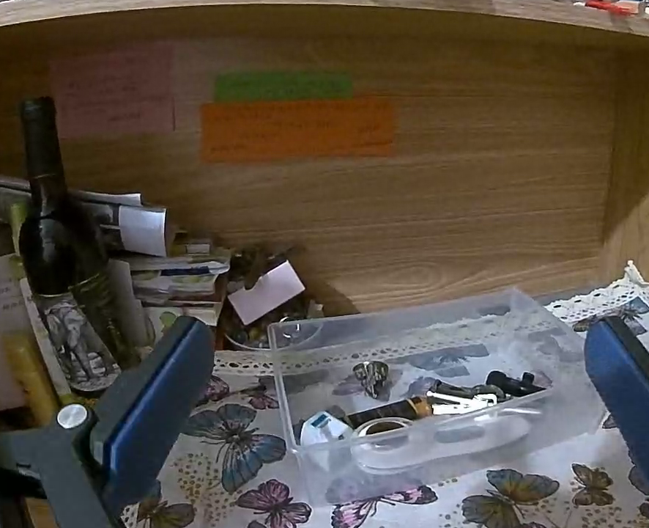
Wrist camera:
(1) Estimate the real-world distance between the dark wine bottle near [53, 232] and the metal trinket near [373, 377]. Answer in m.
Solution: Approximately 0.316 m.
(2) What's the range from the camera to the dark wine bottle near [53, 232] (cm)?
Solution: That's 28.2 cm.
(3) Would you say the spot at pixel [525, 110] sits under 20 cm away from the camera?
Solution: nope
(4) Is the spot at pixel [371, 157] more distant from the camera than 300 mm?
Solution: yep
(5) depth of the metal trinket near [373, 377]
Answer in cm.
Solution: The camera is 43.9 cm from the metal trinket near [373, 377].
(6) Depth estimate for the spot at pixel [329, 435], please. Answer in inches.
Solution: 12.6 in from the camera.
